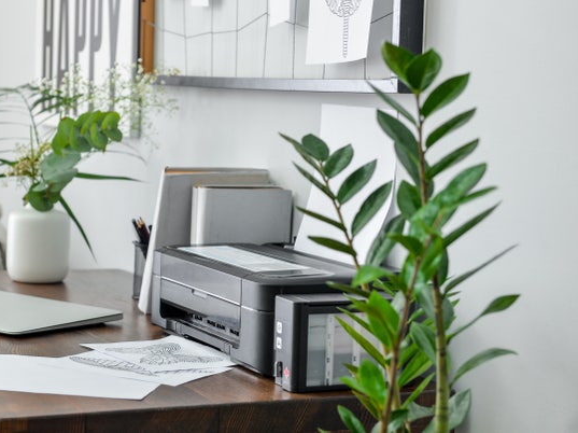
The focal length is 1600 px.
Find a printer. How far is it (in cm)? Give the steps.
Position in the image: (235, 293)
Opposite edges: (153, 302), (349, 282)
Apparent size = √((349 - 153)² + (302 - 282)²) = 197 px
True size ≈ 24.1 cm
Distance from the camera = focal length · true size / apparent size = 1600 · 24.1 / 197 = 195.7 cm
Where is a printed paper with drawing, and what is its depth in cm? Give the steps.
Position in the image: (165, 353)
Opposite edges: (83, 345), (235, 364)
Apparent size = √((235 - 83)² + (364 - 345)²) = 153 px
True size ≈ 18.7 cm
Distance from the camera = focal length · true size / apparent size = 1600 · 18.7 / 153 = 195.6 cm
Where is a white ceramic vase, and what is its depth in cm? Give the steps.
Position in the image: (38, 246)
Opposite edges: (36, 282), (40, 211)
Apparent size = √((40 - 36)² + (282 - 211)²) = 71 px
True size ≈ 11.1 cm
Distance from the camera = focal length · true size / apparent size = 1600 · 11.1 / 71 = 250.1 cm
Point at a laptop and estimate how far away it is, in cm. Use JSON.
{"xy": [1, 311], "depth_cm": 217.6}
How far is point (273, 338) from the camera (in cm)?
185.3
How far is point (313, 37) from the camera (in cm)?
211.0
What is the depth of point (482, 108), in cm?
184.8
